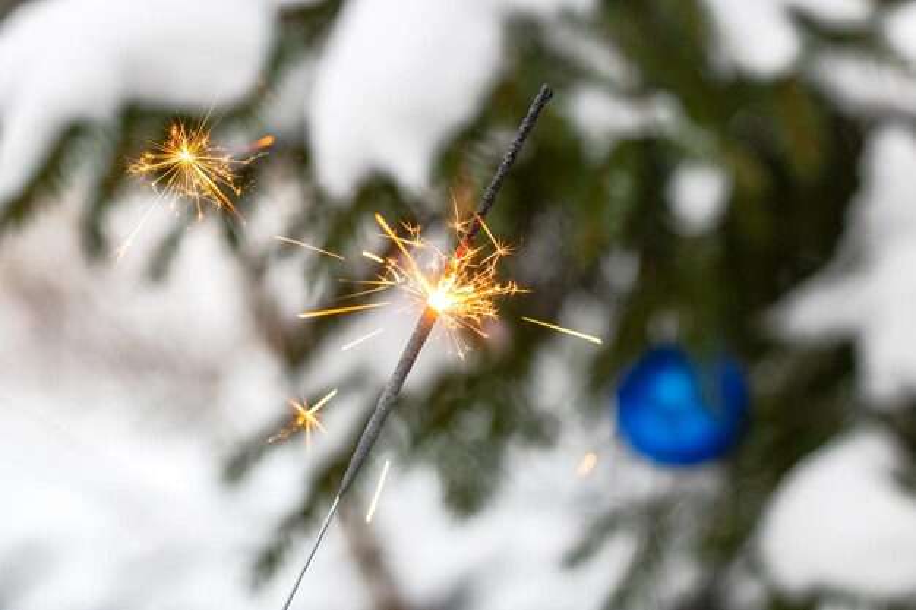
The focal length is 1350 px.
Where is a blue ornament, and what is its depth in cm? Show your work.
Pixel: (682, 407)
Edge pixels: (618, 408), (746, 404)
Span in pixels = sqrt((746 - 618)^2 + (408 - 404)^2) = 128 px
Actual span ≈ 6.0 cm
Depth = focal length * actual span / span in pixels = 1350 * 6.0 / 128 = 63.3 cm
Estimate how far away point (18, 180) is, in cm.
52.5
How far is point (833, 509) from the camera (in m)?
0.585
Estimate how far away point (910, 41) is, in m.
0.626
